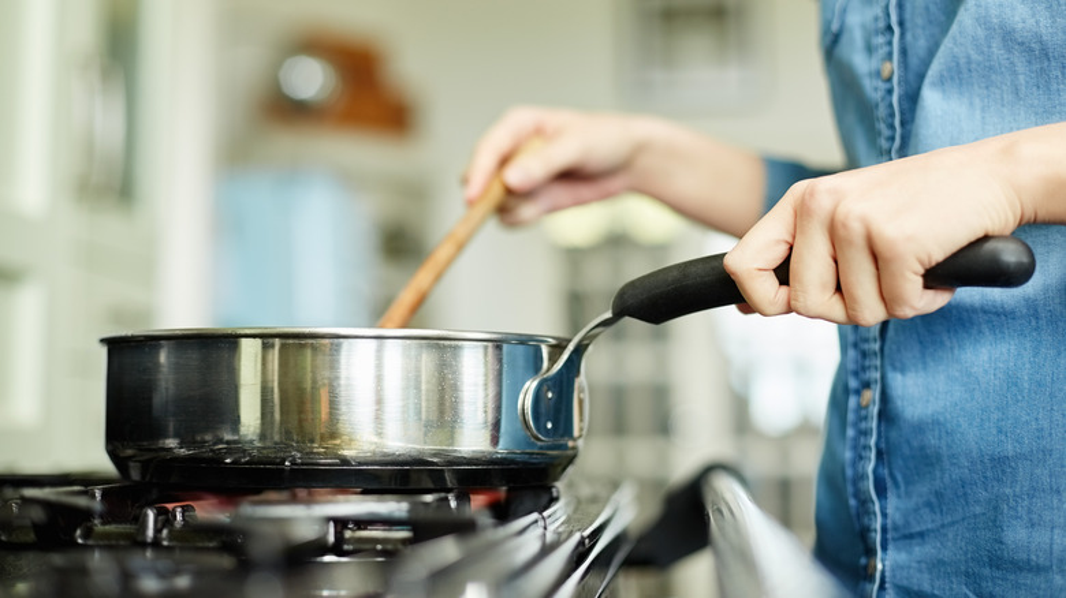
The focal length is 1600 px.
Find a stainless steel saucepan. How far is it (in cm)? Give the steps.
Pixel: (402, 395)
Edges: (108, 443), (1031, 272)
Span in the image = √((1031 − 108)² + (443 − 272)²) = 939 px
Physical span ≈ 40.8 cm
Distance from the camera = focal length × physical span ÷ span in the image = 1600 × 40.8 ÷ 939 = 69.5 cm
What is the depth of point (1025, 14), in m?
0.739
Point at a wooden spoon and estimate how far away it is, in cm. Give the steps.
Pixel: (447, 250)
Edges: (386, 326), (536, 138)
Span in the image = √((536 − 386)² + (326 − 138)²) = 241 px
Physical span ≈ 13.9 cm
Distance from the camera = focal length × physical span ÷ span in the image = 1600 × 13.9 ÷ 241 = 92.3 cm
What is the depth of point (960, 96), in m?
0.762
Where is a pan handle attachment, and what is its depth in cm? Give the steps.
Pixel: (719, 294)
Edges: (522, 388), (1022, 240)
Span in the image = √((1022 − 522)² + (388 − 240)²) = 521 px
Physical span ≈ 22.9 cm
Distance from the camera = focal length × physical span ÷ span in the image = 1600 × 22.9 ÷ 521 = 70.3 cm
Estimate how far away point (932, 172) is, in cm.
62.0
